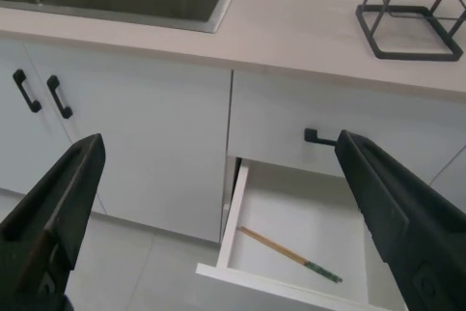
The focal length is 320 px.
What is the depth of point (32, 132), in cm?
77.6
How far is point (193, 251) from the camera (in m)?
1.05
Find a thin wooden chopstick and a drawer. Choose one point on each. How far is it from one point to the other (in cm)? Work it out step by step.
Thin wooden chopstick: pixel (252, 234), depth ≈ 74.5 cm
Drawer: pixel (422, 128), depth ≈ 48.8 cm
Gap across the image ≈ 31.4 cm
Depth gap = 74.5 - 48.8 = 25.7 cm
Total distance = sqrt(gap across the image^2 + depth gap^2) = sqrt(31.4^2 + 25.7^2) = 40.6 cm
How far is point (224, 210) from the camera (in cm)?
82.9
